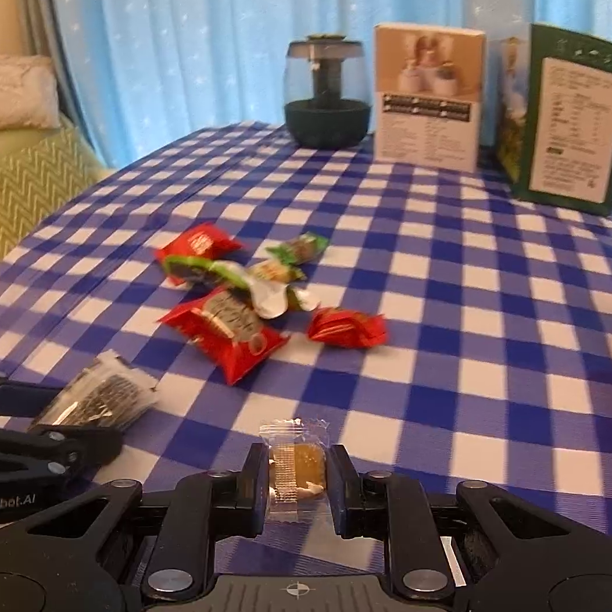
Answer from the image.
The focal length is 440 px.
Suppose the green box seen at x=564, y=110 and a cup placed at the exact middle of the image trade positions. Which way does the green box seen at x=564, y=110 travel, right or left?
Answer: left
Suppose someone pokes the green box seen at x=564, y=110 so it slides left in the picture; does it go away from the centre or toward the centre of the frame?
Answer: toward the centre
